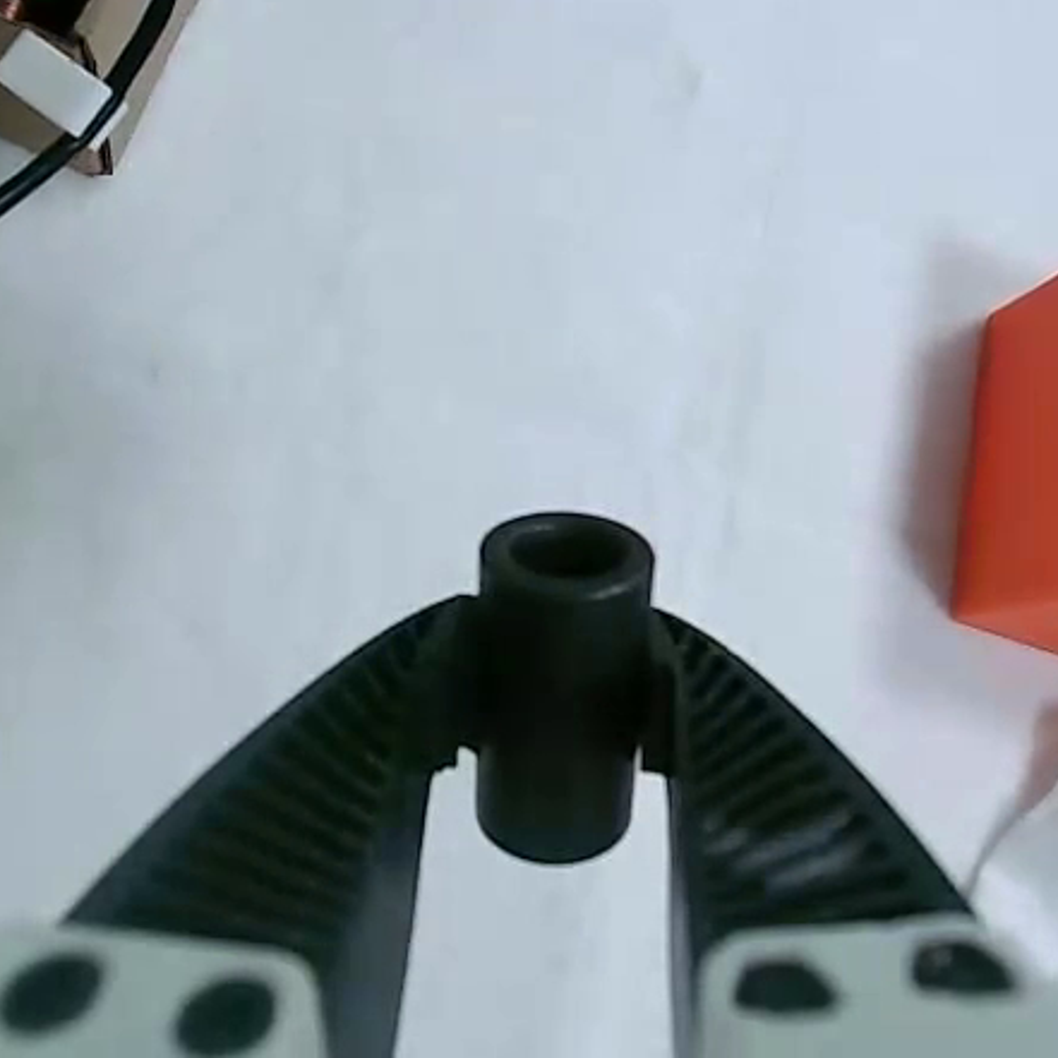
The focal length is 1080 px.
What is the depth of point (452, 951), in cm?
24.5
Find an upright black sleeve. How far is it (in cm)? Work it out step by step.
Location: (560, 711)
Edges: (555, 862), (569, 514)
Apparent span = √((569 - 555)² + (862 - 514)²) = 348 px
Real span ≈ 4.2 cm
Distance = focal length · real span / apparent span = 1080 · 4.2 / 348 = 13.0 cm
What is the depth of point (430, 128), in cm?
29.5
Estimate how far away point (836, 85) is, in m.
0.338
